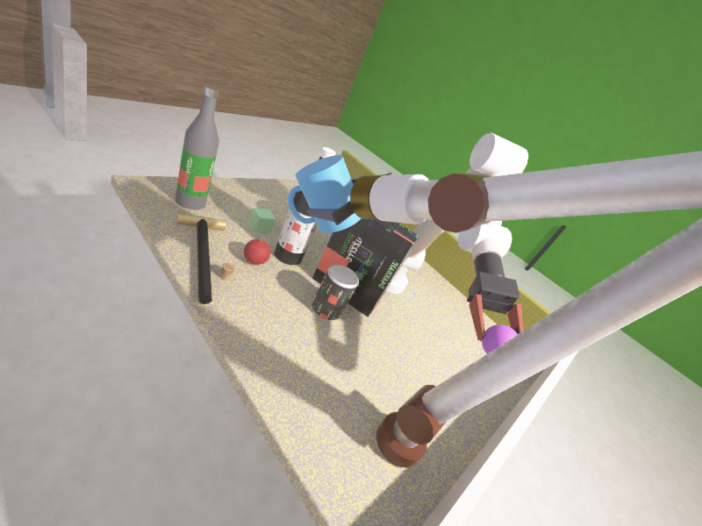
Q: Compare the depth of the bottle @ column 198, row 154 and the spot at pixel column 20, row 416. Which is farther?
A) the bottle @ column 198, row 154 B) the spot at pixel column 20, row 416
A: B)
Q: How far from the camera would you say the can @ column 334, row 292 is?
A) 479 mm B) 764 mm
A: B)
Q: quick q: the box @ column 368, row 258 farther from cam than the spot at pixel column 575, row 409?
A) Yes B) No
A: B)
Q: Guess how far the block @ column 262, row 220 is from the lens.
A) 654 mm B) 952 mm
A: B)
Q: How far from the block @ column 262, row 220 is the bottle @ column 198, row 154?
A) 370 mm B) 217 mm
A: B)
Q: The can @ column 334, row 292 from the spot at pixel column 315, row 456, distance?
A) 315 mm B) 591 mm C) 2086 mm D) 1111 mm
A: A)
